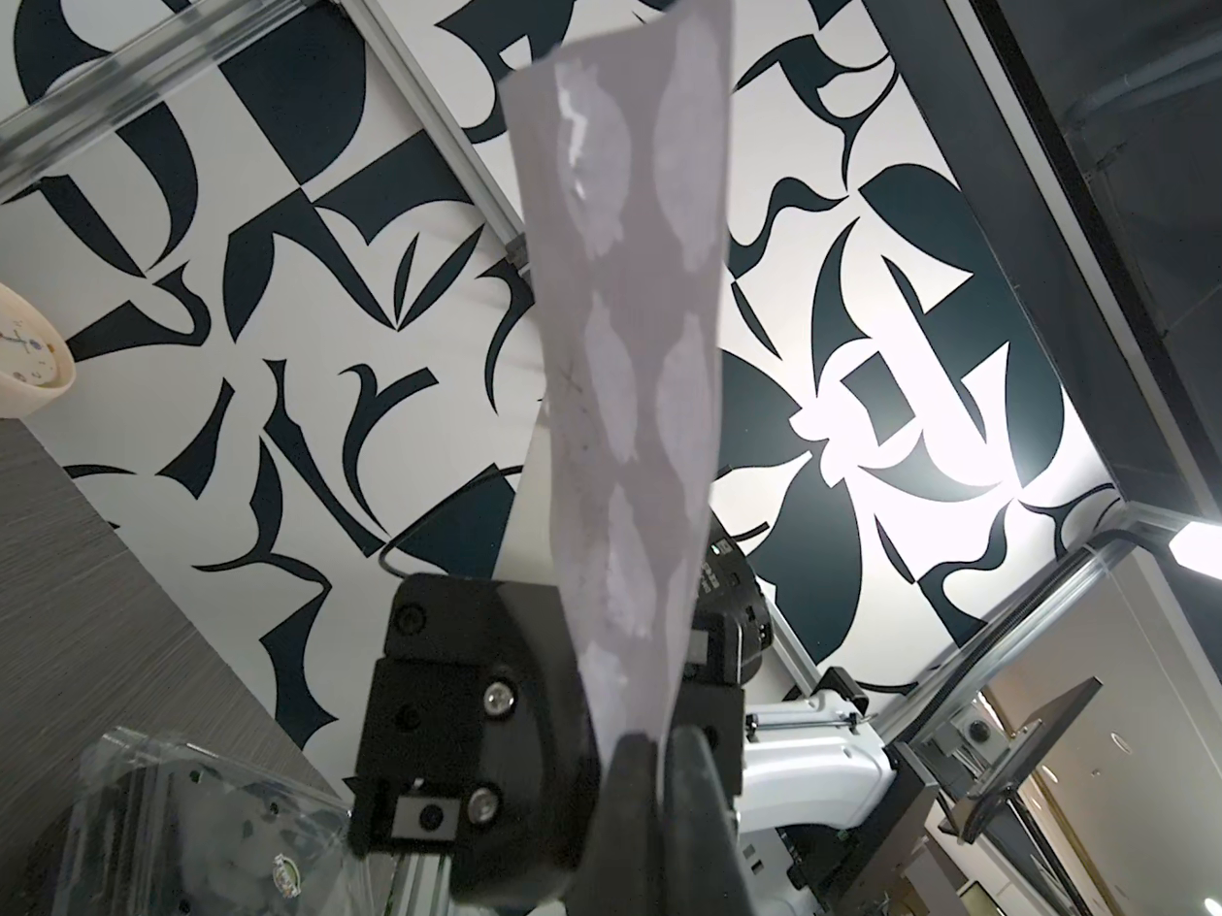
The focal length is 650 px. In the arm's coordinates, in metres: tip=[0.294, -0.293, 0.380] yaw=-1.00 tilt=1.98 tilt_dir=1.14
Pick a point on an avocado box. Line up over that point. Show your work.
Avocado box: at (206, 873)
Spot straight below the gripper: below the picture
Error right in the picture ≈ -0.052 m
Error up in the picture ≈ 0.303 m
Picture right, in the arm's axes = (cos(yaw), sin(yaw)) = (cos(-1.00), sin(-1.00)) = (0.540, -0.841)
Picture up, in the arm's axes = (-sin(yaw), cos(yaw)) = (0.841, 0.540)
Move = error right * picture right + error up * picture up = -0.052 * (0.540, -0.841) + 0.303 * (0.841, 0.540) = (0.227, 0.207) m
New position = tip + move = (0.294, -0.293) + (0.227, 0.207) = (0.521, -0.086) m
Distance to move = sqrt(0.227^2 + 0.207^2) = 0.307 m
Lined up already (within 0.02 m)? 0.307 >= 0.02, so no
